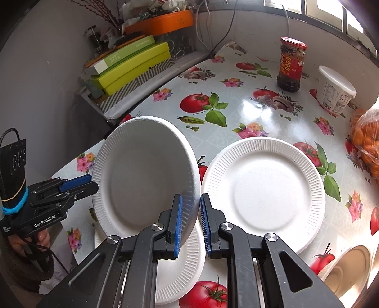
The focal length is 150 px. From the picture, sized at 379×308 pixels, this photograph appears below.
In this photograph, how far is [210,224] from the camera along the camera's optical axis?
8.3 cm

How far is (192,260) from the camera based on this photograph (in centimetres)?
14.2

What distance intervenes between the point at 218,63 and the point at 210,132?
1.030 feet

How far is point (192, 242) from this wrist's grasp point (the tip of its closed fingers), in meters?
0.06

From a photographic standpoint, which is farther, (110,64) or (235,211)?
(110,64)

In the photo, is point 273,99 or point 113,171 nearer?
point 113,171

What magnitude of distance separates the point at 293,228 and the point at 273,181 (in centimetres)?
7.3

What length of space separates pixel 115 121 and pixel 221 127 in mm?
311

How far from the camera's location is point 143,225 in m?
0.15

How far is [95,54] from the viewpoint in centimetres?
56.3

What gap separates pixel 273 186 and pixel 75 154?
4.064 ft

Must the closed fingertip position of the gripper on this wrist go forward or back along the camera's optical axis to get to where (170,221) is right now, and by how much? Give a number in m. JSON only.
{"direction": "back", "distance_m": 0.043}

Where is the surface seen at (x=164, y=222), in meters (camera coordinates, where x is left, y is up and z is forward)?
(0.016, -0.040, 0.088)

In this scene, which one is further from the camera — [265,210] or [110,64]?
[110,64]

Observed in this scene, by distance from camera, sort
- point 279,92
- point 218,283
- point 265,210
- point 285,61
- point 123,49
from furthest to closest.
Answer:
point 123,49 → point 279,92 → point 285,61 → point 265,210 → point 218,283

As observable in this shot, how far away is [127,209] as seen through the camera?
166 mm

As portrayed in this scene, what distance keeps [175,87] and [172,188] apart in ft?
1.01

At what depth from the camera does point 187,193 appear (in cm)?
12.8

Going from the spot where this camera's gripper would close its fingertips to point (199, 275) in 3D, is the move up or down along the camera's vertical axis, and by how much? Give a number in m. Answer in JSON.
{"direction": "down", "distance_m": 0.095}

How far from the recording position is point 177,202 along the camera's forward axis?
0.350 ft

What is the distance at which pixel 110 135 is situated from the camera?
7.23 inches

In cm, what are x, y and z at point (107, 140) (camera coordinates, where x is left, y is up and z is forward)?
(11.7, 2.9, 18.5)

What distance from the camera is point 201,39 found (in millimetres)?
456

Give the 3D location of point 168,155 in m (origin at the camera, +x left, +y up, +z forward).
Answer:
(0.021, 0.005, 0.151)

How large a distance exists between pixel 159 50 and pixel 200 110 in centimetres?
32.8

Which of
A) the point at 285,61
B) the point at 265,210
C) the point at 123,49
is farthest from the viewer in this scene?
the point at 123,49

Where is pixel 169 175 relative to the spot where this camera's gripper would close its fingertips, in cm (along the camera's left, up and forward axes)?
(2.2, 2.1, 2.0)
